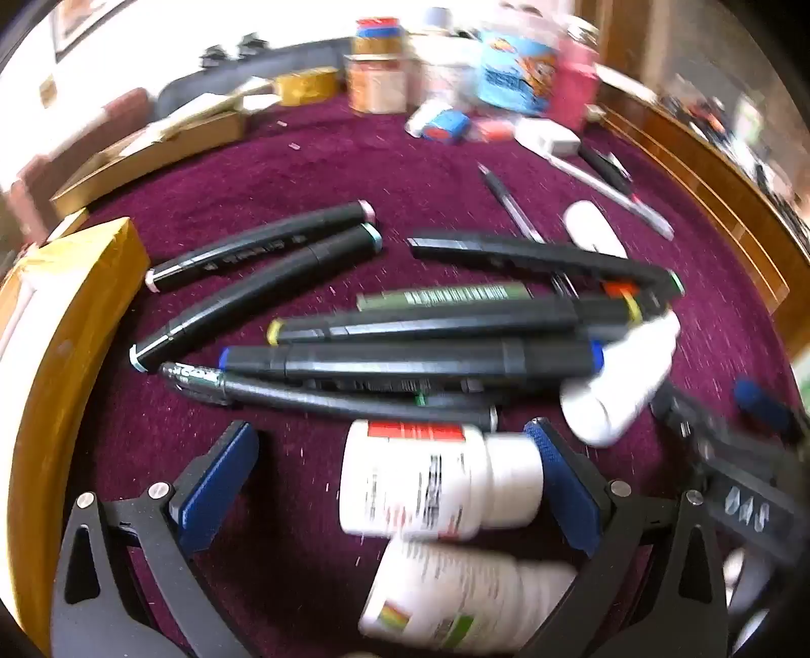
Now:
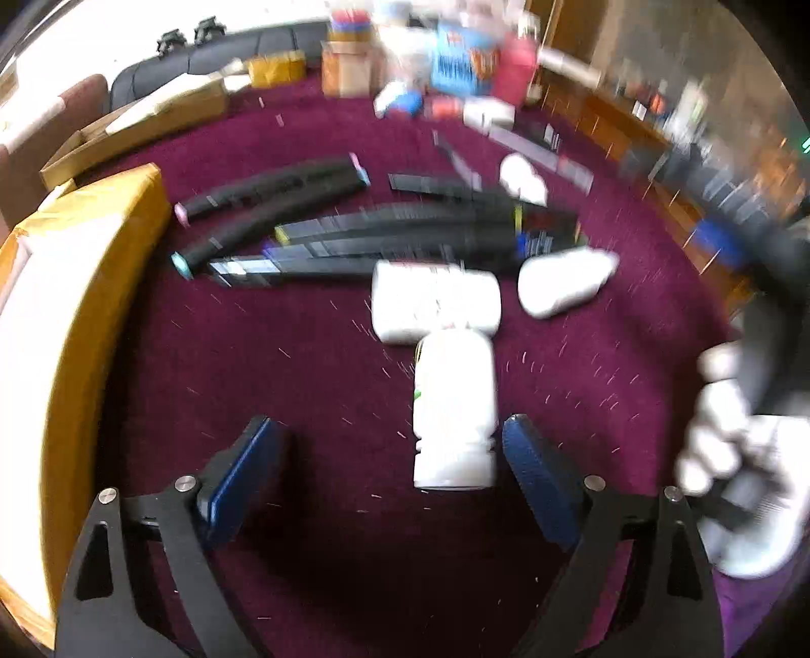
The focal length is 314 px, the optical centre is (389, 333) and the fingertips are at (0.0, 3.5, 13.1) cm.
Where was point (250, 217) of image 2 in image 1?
[220, 297]
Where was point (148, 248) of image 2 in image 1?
[117, 316]
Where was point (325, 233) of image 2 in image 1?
[299, 340]
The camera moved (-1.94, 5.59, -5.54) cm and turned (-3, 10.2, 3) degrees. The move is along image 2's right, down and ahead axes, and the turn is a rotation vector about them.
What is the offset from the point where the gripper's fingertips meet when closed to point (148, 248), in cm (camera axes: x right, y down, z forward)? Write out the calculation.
In image 1: (117, 316)
Lens distortion: too large to triangulate
Depth by eye ≈ 16.2 cm
Right of the camera ≈ -16.6 cm
Down from the camera ≈ -5.8 cm
From the fingertips = (right, down, depth) − fingertips = (-16.6, -5.8, 16.2) − (0.0, 3.5, 13.1) = (-16.6, -9.3, 3.1) cm
Between the fingers? no
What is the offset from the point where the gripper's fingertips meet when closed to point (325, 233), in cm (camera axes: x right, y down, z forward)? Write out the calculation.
In image 1: (299, 340)
Lens distortion: small
With the camera's turn undone = (299, 340) rotated by (3, -10.2, -3) degrees = (235, 330)
Parallax in y = 330 − 233 = 97 px
Pixels from centre = 330 − 333 = -3 px
Depth = (focal length × move down − pixels from centre × move ahead) ÷ parallax = (314 × 5.59 − (-3) × (-5.54)) ÷ 97 = (1755.26 − 16.62) ÷ 97 = 1738.64 ÷ 97 = 17.9 cm
Right of the camera ≈ -3.9 cm
Down from the camera ≈ -6.0 cm
From the fingertips = (right, down, depth) − fingertips = (-3.9, -6.0, 17.9) − (0.0, 3.5, 13.1) = (-3.9, -9.5, 4.8) cm
Between the fingers? no
